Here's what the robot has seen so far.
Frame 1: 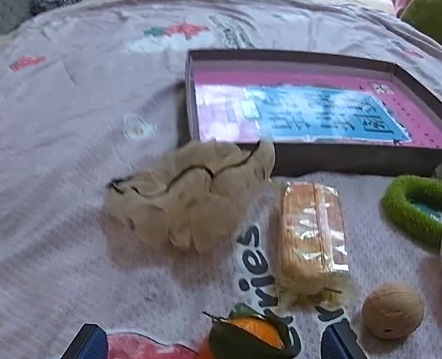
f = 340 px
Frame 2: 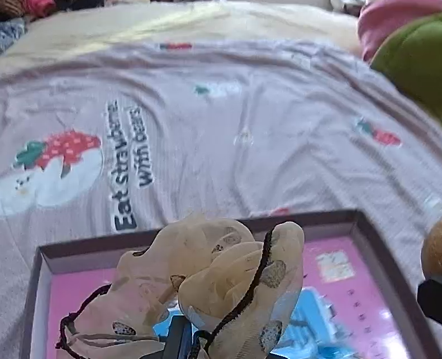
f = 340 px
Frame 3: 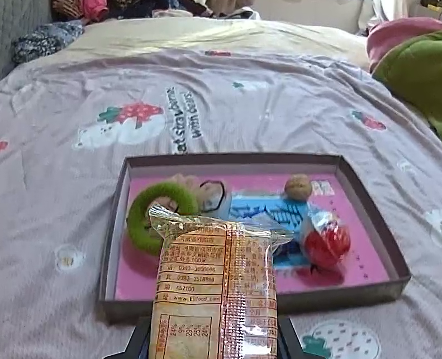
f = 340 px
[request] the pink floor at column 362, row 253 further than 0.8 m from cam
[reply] no
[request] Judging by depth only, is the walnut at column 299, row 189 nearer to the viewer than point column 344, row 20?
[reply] yes
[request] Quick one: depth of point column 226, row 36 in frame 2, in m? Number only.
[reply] 0.877
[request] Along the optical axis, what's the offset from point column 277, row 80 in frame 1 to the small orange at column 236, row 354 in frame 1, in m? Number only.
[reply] -0.294
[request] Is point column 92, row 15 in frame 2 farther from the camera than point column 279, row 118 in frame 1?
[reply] yes
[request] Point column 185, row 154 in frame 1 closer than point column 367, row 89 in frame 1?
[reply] yes
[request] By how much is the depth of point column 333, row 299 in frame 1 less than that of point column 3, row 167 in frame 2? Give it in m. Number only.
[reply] 0.204
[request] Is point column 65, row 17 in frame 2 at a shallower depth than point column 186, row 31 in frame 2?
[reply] no
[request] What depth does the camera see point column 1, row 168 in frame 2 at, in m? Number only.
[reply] 0.385
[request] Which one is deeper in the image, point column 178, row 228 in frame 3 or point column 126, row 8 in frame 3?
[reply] point column 126, row 8 in frame 3
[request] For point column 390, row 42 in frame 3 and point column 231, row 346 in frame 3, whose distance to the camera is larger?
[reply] point column 390, row 42 in frame 3
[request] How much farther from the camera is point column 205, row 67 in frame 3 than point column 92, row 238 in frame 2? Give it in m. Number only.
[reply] 0.543
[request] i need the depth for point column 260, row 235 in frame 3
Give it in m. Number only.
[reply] 0.118
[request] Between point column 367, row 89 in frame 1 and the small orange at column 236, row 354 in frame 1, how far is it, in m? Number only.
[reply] 0.402
